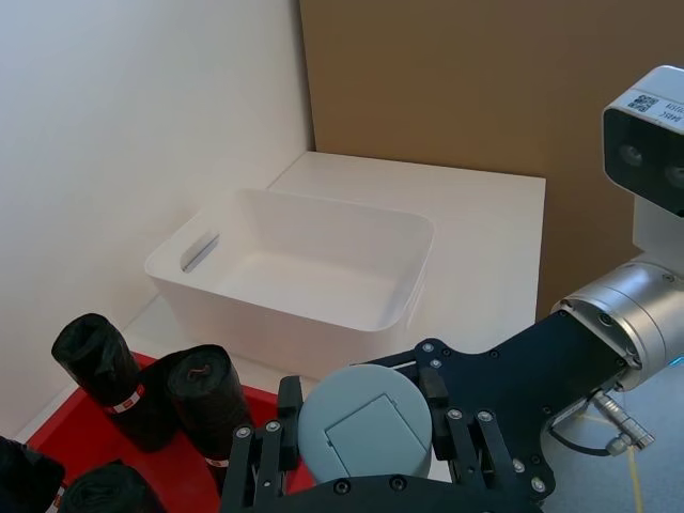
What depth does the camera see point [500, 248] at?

~63.0 cm

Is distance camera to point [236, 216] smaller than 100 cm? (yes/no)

yes

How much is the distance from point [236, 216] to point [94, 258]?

~18.5 cm

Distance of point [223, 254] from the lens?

~59.1 cm

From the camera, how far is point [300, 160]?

~90.4 cm

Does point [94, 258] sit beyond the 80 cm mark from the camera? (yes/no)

no

